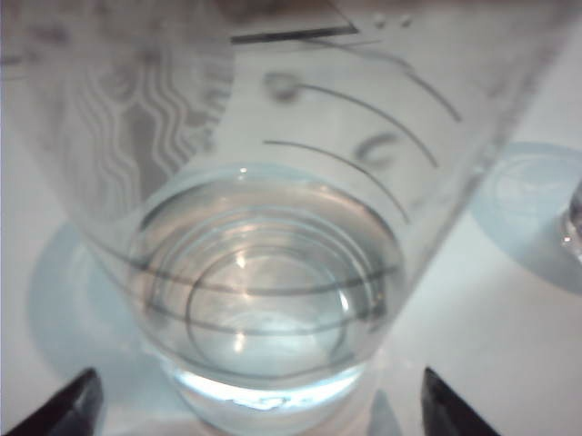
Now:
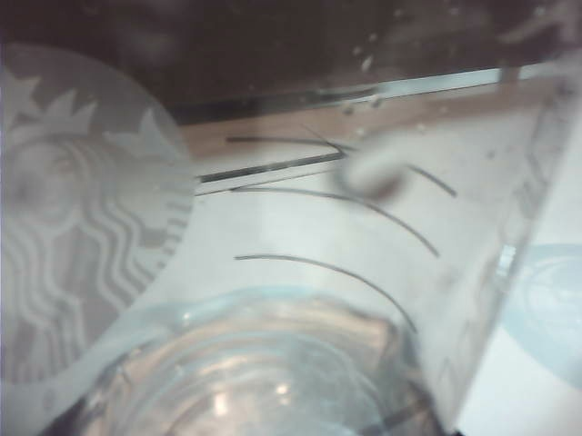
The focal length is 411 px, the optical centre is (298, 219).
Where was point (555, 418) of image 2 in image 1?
[493, 279]
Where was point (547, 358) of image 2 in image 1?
[499, 236]
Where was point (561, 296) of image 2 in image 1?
[524, 188]
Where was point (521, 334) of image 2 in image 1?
[482, 216]
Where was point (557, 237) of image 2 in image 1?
[537, 136]
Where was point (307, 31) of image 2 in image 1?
out of view
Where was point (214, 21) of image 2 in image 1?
out of view
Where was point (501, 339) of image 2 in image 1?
[465, 218]
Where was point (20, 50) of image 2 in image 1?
out of view
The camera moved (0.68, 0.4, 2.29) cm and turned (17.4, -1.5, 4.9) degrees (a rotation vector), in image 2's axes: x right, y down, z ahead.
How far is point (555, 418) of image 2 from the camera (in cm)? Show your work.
In image 1: (493, 279)
Lens distortion: small
With the camera's turn undone = (493, 279) rotated by (-17.4, 1.5, -4.9) degrees = (536, 398)
Disparity in y = 398 - 418 = -20 px
Pixels from centre = 398 - 219 = 179 px
Depth = (focal length * move down - pixels from centre * move ahead) / disparity = (411 * 0.4 - 179 * 2.29) / (-20) = (164.4 - 409.91) / (-20) = -245.51 / (-20) = 12.3 cm
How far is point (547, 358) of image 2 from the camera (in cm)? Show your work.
In image 1: (499, 236)
Lens distortion: small
With the camera's turn undone = (499, 236) rotated by (-17.4, 1.5, -4.9) degrees = (530, 348)
Disparity in x = 530 - 547 = -17 px
Pixels from centre = 530 - 298 = 232 px
Depth = (focal length * move right - pixels from centre * move ahead) / disparity = (411 * 0.68 - 232 * 2.29) / (-17) = (279.48 - 531.28) / (-17) = -251.8 / (-17) = 14.8 cm
